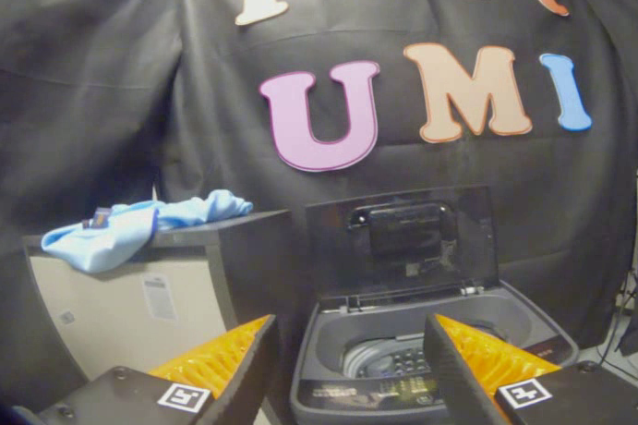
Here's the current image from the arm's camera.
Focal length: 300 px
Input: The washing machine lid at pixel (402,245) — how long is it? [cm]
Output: About 34.2 cm, I think.
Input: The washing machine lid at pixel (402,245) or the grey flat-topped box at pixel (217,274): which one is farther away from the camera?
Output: the washing machine lid
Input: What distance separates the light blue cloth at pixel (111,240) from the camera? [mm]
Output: Maybe 213 mm.
